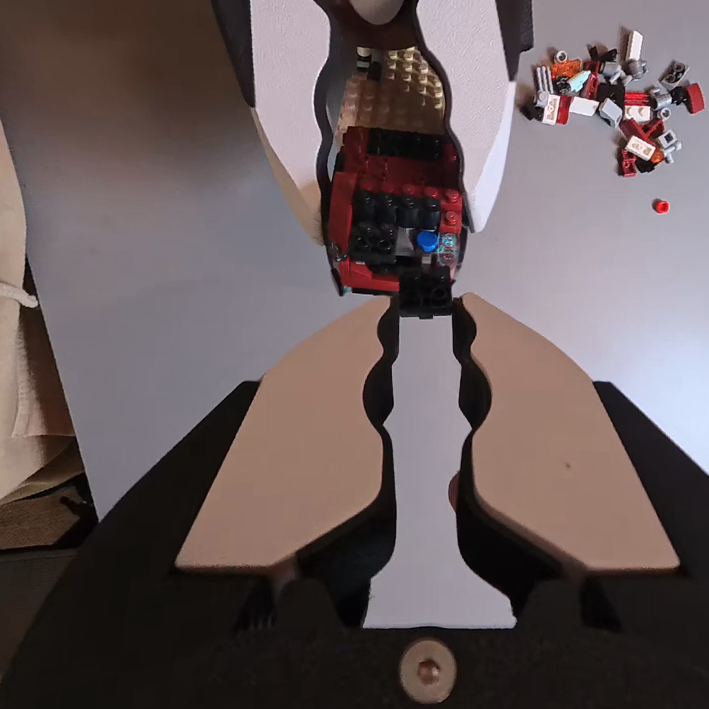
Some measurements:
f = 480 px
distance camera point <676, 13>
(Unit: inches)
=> About 10.2 in from the camera.
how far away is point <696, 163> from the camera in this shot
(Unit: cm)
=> The depth is 27.1 cm.
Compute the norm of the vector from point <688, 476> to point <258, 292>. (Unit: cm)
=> roughly 26.0 cm
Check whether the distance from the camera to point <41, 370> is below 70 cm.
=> yep
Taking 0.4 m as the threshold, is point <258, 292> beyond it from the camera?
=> nope
